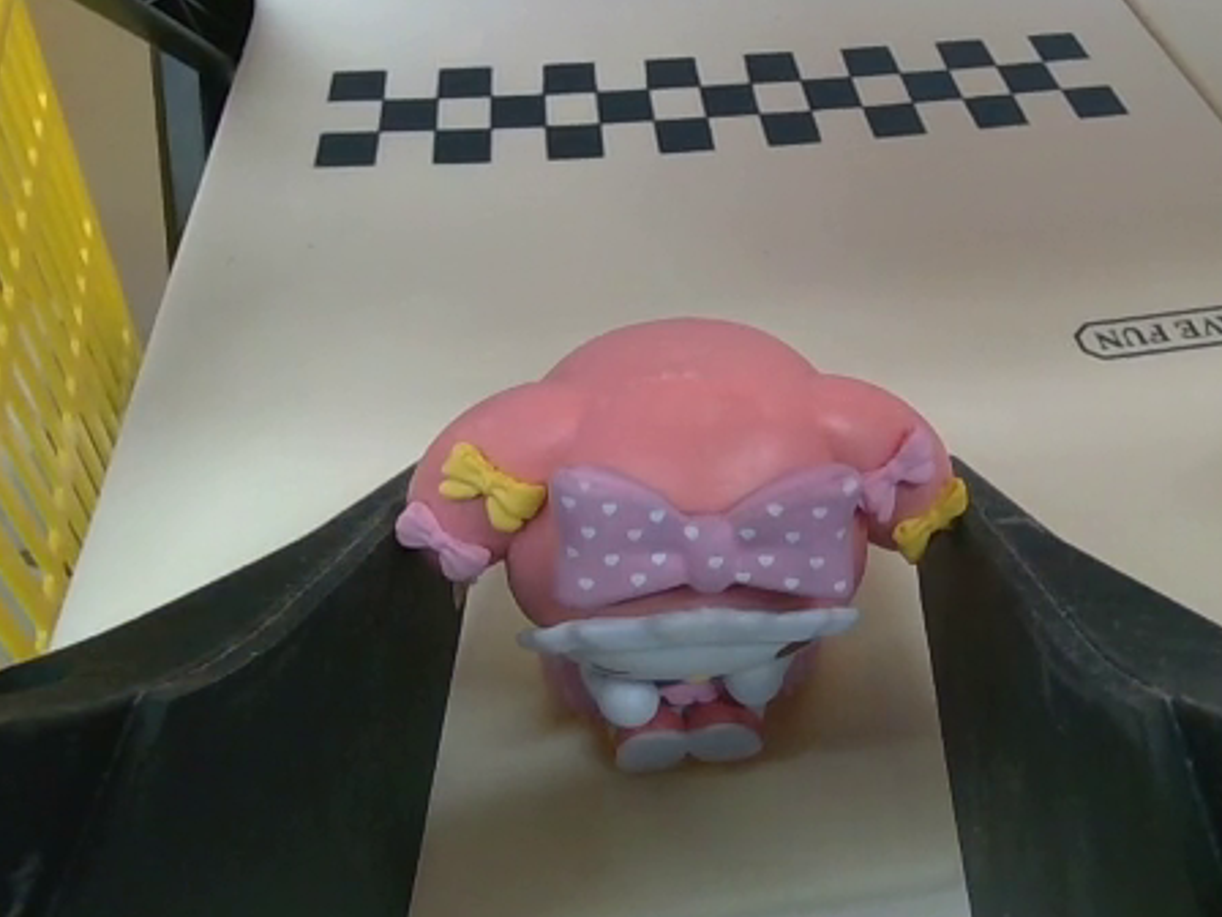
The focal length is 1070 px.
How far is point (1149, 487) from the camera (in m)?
0.173
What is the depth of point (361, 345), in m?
0.191
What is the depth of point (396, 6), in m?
0.273
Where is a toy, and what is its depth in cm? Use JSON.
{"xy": [683, 492], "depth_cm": 10.5}
